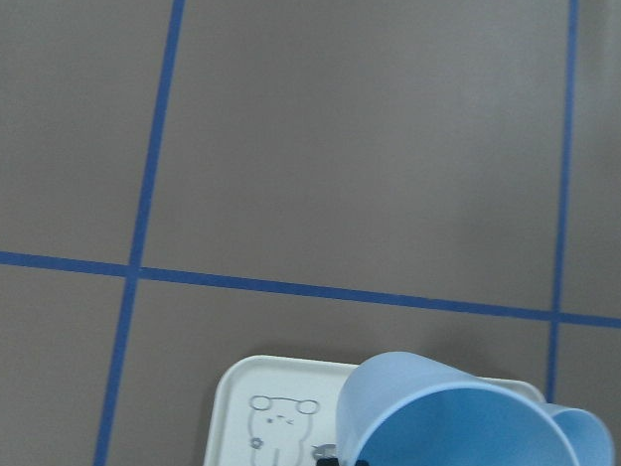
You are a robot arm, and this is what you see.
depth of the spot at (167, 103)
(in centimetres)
40.9cm.
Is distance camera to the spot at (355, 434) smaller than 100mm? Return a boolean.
False
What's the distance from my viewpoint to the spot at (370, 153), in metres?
0.439m.
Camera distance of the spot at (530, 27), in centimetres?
48.6cm.
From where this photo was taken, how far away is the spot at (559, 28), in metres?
0.493m.
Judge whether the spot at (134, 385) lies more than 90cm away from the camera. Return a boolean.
False
